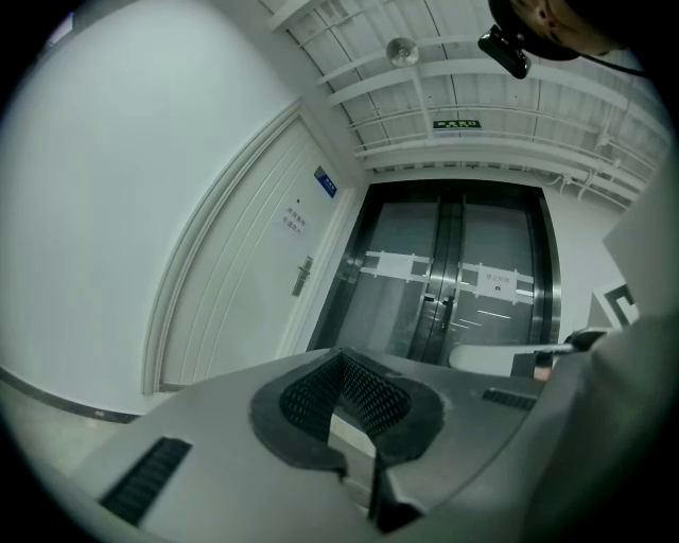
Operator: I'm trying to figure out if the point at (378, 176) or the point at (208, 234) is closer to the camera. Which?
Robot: The point at (208, 234), I think.
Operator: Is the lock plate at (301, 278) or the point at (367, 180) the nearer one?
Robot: The lock plate at (301, 278) is closer.
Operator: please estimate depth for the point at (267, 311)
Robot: Approximately 3.5 feet.
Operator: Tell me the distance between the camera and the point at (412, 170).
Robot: 5.5 feet, roughly.
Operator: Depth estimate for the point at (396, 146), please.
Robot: I'd say 4.3 feet.
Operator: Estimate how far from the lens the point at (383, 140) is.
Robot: Roughly 4.6 feet from the viewpoint.
